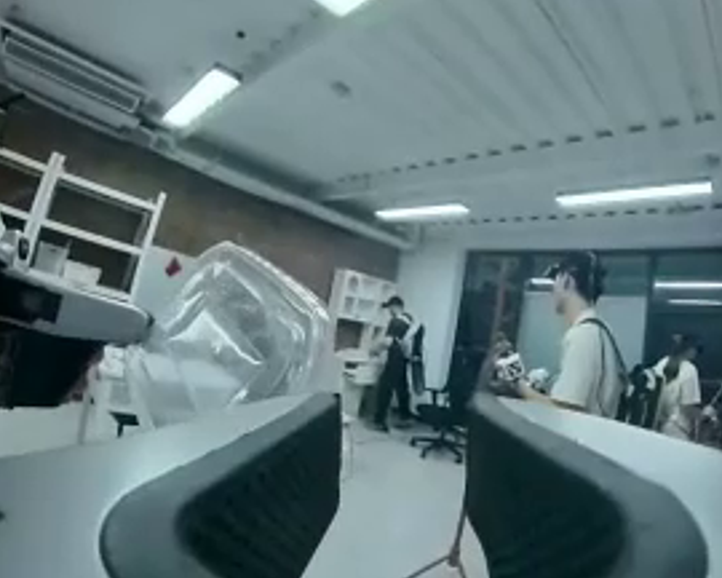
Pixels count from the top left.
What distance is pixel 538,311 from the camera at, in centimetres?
509.5 centimetres
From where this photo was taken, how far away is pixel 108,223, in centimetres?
385.0 centimetres
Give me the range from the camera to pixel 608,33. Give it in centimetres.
159.8 centimetres
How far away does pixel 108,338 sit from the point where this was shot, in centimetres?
26.0 centimetres
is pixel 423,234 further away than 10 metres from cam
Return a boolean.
false
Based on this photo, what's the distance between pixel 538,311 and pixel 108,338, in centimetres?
544.7 centimetres
